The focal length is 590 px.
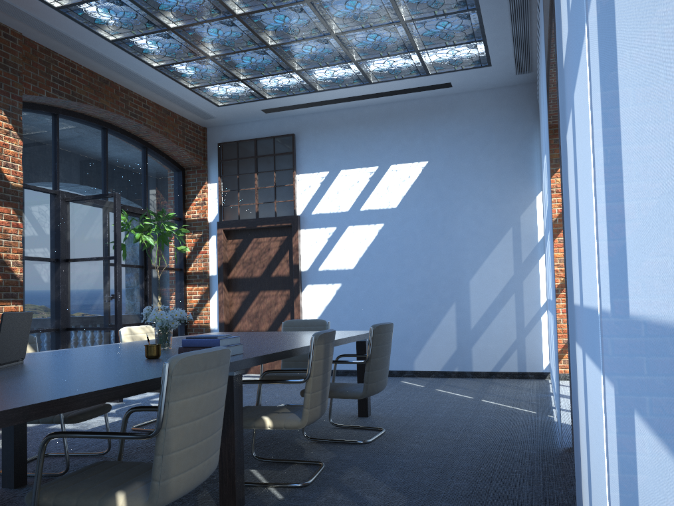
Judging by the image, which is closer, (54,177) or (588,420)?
(588,420)

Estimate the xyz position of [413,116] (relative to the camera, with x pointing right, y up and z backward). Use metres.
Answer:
(1.11, 1.97, -8.61)

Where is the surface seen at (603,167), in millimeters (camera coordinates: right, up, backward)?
(477, 152, -1062)

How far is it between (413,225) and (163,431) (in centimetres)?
670

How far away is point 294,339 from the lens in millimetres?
4683

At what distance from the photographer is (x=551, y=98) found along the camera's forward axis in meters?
7.26

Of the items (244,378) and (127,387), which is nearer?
(127,387)

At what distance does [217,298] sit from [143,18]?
15.1 ft

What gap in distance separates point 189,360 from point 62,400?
1.51ft

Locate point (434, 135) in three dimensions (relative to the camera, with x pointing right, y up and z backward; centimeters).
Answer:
(139, 168, -849)

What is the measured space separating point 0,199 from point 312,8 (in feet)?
11.9

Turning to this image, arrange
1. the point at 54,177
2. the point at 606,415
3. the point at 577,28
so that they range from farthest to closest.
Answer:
the point at 54,177 > the point at 577,28 > the point at 606,415

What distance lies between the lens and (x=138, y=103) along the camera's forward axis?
810 centimetres

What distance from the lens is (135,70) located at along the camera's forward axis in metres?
7.30

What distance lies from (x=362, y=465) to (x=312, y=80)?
5.40 m

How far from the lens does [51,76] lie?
6.65 m

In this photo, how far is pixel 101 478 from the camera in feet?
7.79

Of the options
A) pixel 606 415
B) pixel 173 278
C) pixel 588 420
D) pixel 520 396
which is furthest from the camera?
pixel 173 278

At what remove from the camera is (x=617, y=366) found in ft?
3.18

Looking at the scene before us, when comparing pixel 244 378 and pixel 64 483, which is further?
pixel 244 378

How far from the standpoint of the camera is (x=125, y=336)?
17.5 feet

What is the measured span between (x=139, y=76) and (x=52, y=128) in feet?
4.04

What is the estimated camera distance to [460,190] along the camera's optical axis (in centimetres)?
832
